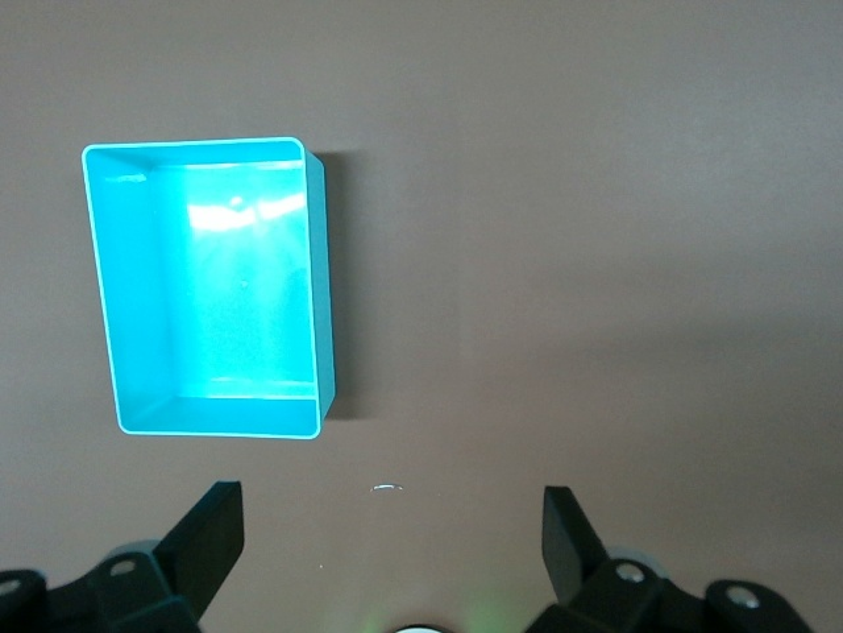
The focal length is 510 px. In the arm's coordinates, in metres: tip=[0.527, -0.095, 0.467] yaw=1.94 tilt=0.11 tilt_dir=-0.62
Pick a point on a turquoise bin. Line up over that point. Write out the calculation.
Turquoise bin: at (316, 292)
Where the gripper would land: (452, 315)
Gap right in the picture ≈ -0.149 m
Gap up in the picture ≈ 0.036 m
Picture right, in the arm's axes = (cos(yaw), sin(yaw)) = (cos(1.94), sin(1.94)) = (-0.361, 0.933)
Picture up, in the arm's axes = (-sin(yaw), cos(yaw)) = (-0.933, -0.361)
Move = gap right × picture right + gap up × picture up = -0.149 × (-0.361, 0.933) + 0.036 × (-0.933, -0.361) = (0.020, -0.152) m
Goal = tip + move = (0.527, -0.095) + (0.020, -0.152) = (0.547, -0.247) m
Distance to move = √(0.020² + (-0.152)²) = 0.153 m
Lined up before the move (within 0.02 m)? 0.153 ≥ 0.02, so no
